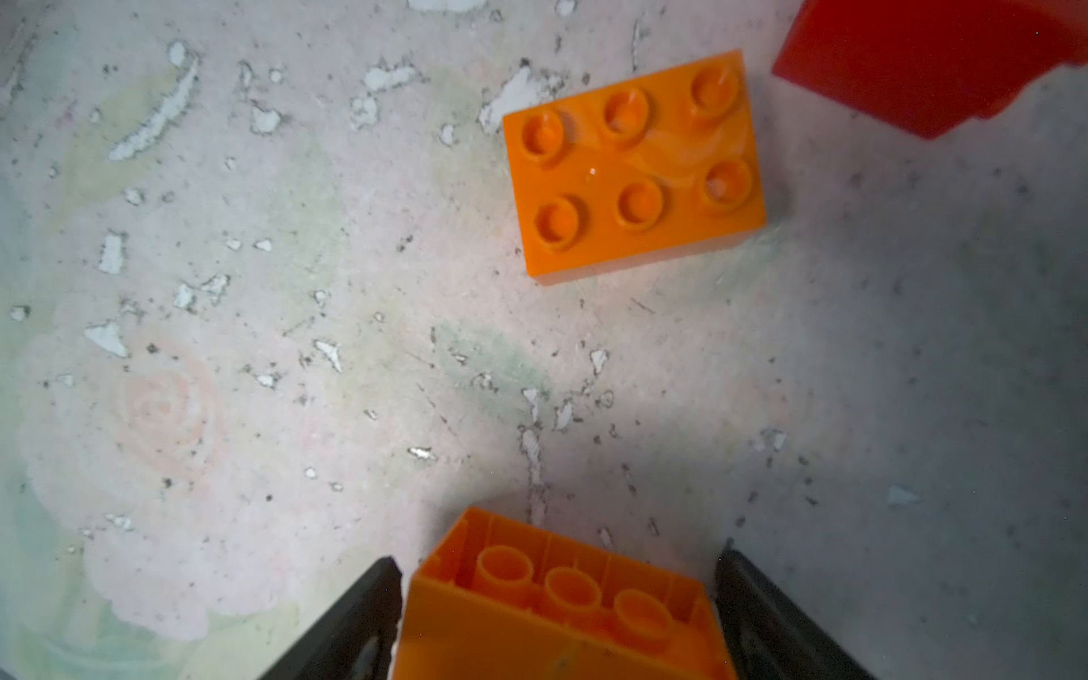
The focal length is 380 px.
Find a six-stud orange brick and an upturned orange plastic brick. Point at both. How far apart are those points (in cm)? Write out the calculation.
Six-stud orange brick: pixel (637, 171), depth ≈ 7.5 cm
Upturned orange plastic brick: pixel (560, 618), depth ≈ 7.7 cm
Offset across the image ≈ 8.5 cm
Depth offset = 7.7 - 7.5 = 0.2 cm
Straight-line distance = √(offset across the image² + depth offset²) = √(8.5² + 0.2²) = 8.5 cm
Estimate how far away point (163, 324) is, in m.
0.116
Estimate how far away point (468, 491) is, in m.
0.105
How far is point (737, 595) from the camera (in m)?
0.082
